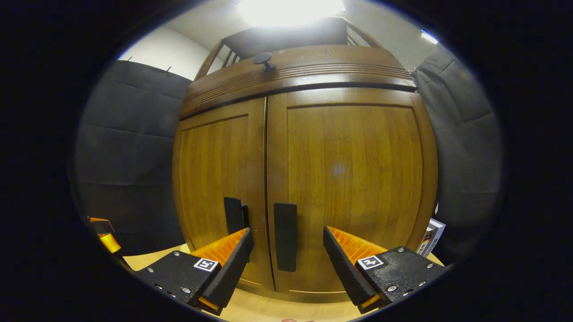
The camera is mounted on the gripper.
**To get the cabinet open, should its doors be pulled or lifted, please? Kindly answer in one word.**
Pulled

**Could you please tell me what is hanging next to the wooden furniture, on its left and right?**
Dark fabric is hanging on both sides of it.

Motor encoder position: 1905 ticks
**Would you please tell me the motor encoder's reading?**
1905 ticks

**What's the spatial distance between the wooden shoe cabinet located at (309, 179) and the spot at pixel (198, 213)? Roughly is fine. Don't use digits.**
two hundred fifty-six millimetres

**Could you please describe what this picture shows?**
A fisheye view shows a brown wooden cabinet with two closed doors, dark fabric on either side, and black and orange gripper fingers in front.

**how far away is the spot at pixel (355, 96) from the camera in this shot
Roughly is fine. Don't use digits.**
one hundred seventy-three millimetres

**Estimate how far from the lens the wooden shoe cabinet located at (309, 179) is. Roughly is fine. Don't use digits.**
one hundred ninety-two millimetres

